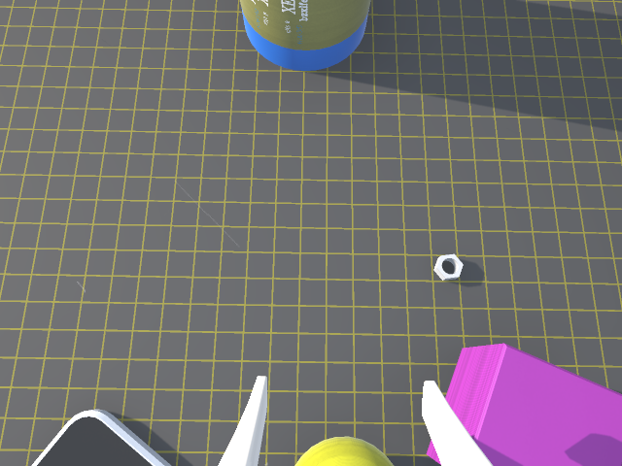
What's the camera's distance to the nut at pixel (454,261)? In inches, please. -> 8 in
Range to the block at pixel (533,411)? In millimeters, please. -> 140 mm
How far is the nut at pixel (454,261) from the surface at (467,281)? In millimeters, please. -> 10 mm
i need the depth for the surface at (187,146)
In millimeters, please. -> 209 mm
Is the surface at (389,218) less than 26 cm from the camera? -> yes
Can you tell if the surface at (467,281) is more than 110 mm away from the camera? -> yes
